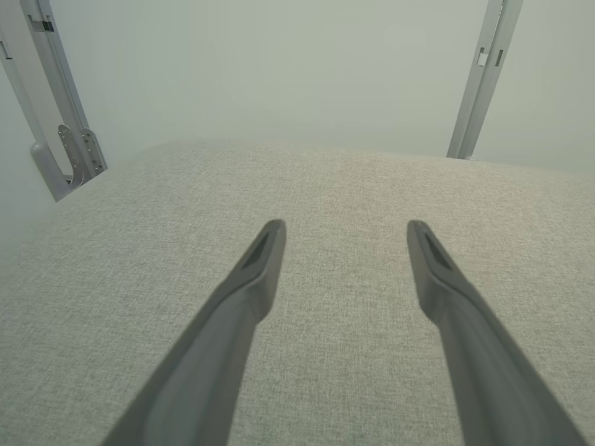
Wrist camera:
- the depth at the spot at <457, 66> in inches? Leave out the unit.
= 23.4
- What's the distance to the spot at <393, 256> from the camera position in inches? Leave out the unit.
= 9.5
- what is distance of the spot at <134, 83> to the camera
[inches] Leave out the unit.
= 27.5
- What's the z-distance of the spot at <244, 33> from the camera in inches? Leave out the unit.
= 24.0
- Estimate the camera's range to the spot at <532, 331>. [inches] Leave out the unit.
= 7.3
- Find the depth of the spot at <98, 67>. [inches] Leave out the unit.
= 27.0
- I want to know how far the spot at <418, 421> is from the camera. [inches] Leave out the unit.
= 6.1
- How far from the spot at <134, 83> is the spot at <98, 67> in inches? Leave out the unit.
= 3.1
